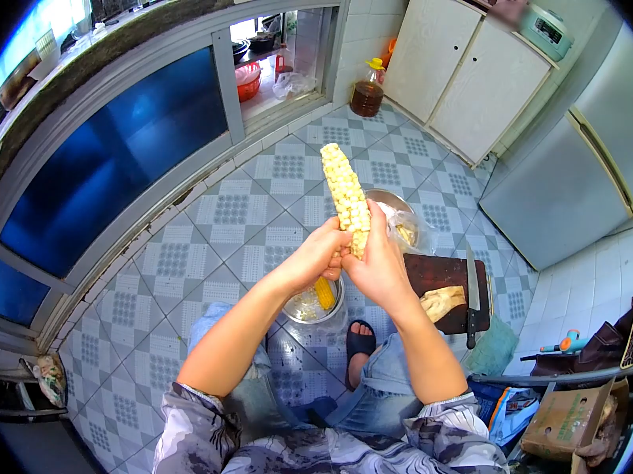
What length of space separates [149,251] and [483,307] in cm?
124.8

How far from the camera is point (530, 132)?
33.96 inches

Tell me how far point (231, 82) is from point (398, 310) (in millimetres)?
812

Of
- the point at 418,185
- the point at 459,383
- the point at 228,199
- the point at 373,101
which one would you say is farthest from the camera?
the point at 373,101

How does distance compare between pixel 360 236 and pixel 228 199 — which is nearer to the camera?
pixel 360 236

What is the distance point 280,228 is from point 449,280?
0.624m

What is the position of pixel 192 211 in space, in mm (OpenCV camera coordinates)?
(-499, -106, 887)

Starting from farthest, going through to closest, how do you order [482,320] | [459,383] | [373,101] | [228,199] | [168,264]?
[373,101] → [228,199] → [168,264] → [482,320] → [459,383]

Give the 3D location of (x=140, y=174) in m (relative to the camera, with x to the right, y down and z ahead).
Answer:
(-0.586, -0.211, 0.637)

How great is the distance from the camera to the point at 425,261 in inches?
27.95

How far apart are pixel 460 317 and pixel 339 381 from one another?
441 millimetres

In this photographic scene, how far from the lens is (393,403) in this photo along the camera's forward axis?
13.17 inches

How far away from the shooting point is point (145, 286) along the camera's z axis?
2.464 ft

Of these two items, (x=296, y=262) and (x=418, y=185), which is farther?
(x=418, y=185)

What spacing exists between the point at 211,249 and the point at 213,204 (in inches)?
7.30

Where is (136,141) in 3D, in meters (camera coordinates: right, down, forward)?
(-0.542, -0.289, 0.543)

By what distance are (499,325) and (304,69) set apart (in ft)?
5.283

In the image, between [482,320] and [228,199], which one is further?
[228,199]

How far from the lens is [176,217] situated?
876 millimetres

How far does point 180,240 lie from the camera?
828 millimetres

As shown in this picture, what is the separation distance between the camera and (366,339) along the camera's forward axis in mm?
713

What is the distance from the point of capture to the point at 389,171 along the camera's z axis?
1051mm

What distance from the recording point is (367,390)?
0.369m
